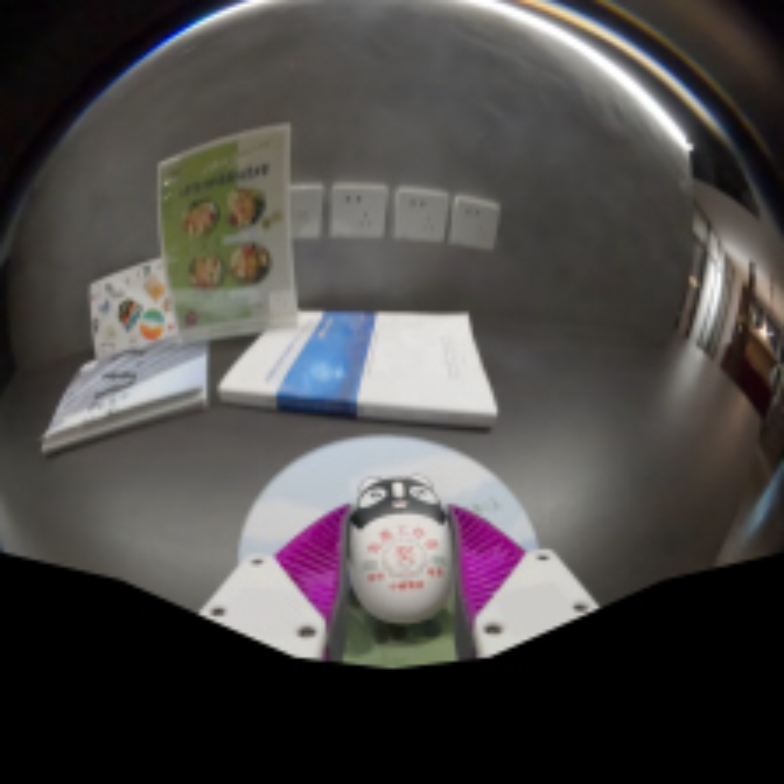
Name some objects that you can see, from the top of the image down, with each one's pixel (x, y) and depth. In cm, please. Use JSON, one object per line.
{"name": "white wall socket", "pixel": [306, 201], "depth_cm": 40.1}
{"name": "green menu sign", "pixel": [222, 204], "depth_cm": 31.3}
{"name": "white wall socket", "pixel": [358, 211], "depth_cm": 42.9}
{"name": "white wall socket", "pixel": [421, 215], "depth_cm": 45.1}
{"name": "white wall socket", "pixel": [474, 222], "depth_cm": 47.1}
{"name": "white and blue book", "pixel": [425, 369], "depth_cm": 35.5}

